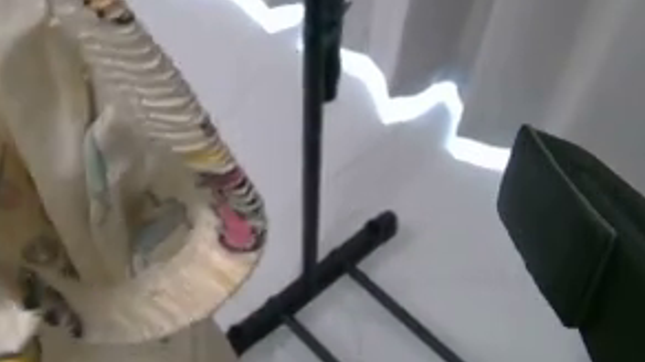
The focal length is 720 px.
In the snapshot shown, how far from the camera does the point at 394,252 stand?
1.288 m

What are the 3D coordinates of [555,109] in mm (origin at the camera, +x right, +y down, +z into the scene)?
(372, -118, 1251)

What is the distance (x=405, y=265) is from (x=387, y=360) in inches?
6.87

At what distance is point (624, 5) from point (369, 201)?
513 millimetres

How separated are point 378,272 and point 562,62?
44.6 cm

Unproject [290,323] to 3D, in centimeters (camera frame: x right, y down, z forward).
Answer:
(-5.5, 23.3, 118.5)

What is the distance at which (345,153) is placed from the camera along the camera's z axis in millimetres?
1403

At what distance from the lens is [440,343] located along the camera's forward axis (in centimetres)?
119.8

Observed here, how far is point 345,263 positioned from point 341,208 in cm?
13.0

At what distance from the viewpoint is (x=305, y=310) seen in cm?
121.8

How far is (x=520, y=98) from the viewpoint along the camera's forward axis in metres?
1.306

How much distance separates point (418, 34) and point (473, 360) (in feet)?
1.890

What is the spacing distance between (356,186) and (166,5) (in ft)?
2.154

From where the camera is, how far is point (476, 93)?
134.8 centimetres

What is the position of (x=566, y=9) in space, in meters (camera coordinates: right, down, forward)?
(0.358, -0.257, 1.148)

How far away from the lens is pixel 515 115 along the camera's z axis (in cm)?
133.8

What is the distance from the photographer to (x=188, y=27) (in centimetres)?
159.8

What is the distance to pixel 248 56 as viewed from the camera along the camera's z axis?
1545 millimetres
